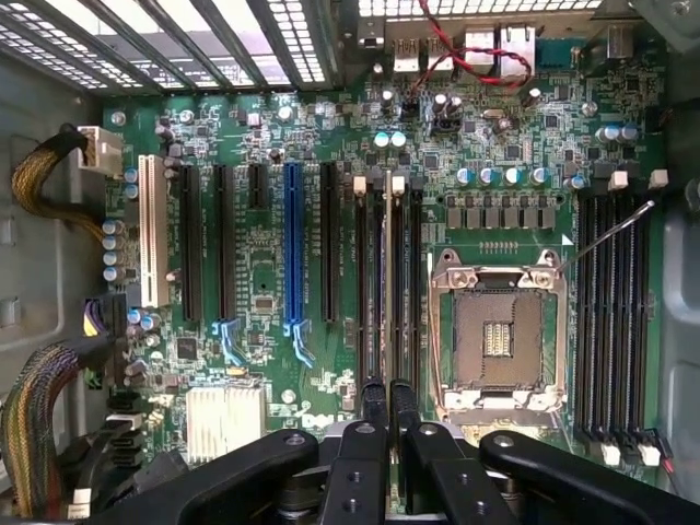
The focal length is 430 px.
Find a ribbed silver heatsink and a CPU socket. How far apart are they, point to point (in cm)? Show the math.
Ribbed silver heatsink: pixel (224, 422), depth ≈ 24.9 cm
CPU socket: pixel (498, 339), depth ≈ 24.4 cm
Gap in the image plane ≈ 16.4 cm
Depth gap = 24.9 - 24.4 = 0.5 cm
Distance = √(gap in the image plane² + depth gap²) = √(16.4² + 0.5²) = 16.4 cm
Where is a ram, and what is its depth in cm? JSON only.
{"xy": [389, 272], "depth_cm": 24.2}
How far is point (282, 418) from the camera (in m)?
0.26
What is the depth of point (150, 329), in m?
0.25
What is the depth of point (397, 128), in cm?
24.4
